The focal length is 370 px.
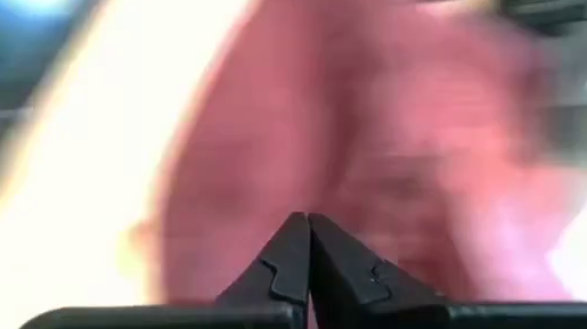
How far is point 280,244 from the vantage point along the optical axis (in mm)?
81

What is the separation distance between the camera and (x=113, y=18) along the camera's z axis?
280 millimetres

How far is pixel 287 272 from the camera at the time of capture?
0.225 feet

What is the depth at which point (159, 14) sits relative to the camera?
0.290m

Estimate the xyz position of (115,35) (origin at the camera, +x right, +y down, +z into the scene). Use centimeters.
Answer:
(-13.6, -9.8, 27.5)

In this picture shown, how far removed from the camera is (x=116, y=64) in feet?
0.876

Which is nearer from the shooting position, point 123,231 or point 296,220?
point 296,220

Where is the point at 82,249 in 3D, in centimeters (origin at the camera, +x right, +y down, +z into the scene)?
(-12.9, 5.2, 22.0)

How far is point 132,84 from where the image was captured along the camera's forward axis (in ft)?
0.866

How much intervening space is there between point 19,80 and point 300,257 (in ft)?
0.878

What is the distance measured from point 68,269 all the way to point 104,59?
0.150m

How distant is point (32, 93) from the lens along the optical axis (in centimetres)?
24.5

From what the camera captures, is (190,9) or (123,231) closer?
(123,231)

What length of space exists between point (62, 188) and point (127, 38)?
12.4cm

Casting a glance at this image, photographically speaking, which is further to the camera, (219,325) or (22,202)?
(22,202)

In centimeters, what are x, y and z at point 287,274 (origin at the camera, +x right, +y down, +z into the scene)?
(-0.1, 2.0, 6.8)

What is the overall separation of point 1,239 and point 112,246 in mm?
64

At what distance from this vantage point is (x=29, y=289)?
0.677 feet

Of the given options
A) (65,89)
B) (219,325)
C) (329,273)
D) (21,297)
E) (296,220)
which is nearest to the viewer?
(219,325)

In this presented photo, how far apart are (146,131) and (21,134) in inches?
3.13

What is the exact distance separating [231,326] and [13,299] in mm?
238

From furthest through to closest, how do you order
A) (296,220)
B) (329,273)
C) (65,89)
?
(65,89) > (296,220) > (329,273)

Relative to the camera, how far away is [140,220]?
232 mm
